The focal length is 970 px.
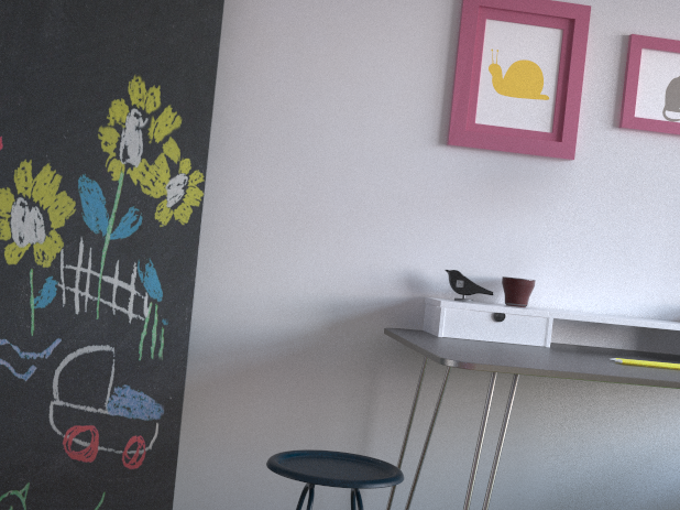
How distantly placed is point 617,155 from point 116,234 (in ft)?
4.72

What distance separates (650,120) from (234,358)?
4.51 feet

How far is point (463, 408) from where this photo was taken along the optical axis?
2785 millimetres

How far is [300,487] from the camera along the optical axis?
2731 millimetres

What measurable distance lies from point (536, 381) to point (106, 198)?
4.30ft

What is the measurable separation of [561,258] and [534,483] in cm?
66

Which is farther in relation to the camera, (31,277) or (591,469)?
(591,469)

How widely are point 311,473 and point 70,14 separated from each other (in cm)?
134

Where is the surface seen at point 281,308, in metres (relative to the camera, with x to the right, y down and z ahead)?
(-0.16, 0.15, 2.72)

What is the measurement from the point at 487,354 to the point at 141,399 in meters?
0.91

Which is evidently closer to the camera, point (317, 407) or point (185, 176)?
point (185, 176)

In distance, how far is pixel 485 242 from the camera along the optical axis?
2787 mm

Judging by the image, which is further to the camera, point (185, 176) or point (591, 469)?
point (591, 469)

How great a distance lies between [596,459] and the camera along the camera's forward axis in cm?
284

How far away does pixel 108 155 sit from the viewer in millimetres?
2538

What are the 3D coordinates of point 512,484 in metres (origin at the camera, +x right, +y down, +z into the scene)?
(0.50, 0.66, 2.81)

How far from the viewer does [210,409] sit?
270 centimetres

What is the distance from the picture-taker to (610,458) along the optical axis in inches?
112

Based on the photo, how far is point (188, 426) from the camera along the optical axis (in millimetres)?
2690

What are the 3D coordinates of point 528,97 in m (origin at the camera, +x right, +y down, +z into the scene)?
(0.54, -0.45, 2.79)

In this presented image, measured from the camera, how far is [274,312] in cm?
272
